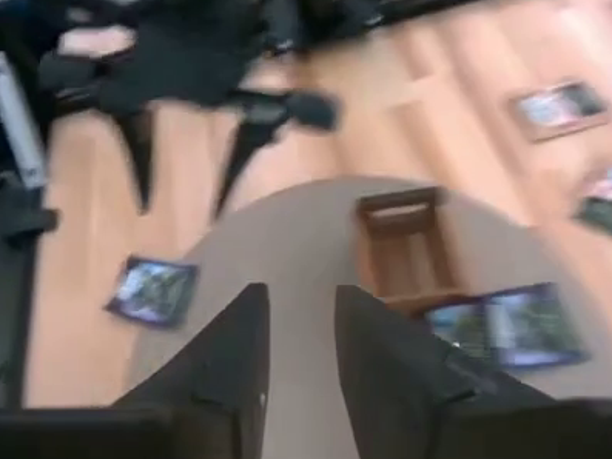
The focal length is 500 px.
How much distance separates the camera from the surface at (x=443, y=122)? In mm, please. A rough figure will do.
Roughly 519 millimeters from the viewpoint.

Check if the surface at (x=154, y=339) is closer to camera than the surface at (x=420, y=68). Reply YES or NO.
YES.

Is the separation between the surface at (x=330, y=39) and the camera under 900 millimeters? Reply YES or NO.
YES.

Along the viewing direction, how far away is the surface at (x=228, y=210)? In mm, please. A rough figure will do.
Looks like 496 millimeters.

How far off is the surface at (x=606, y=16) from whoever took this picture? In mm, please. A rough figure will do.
Depth: 568 millimeters.

